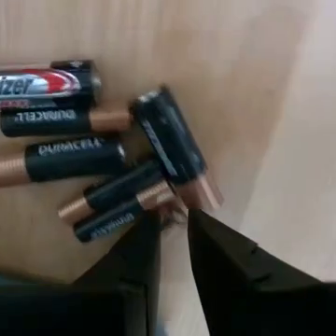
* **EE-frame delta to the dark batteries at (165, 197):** left by 3 mm, then up by 8 mm, then forward by 3 mm
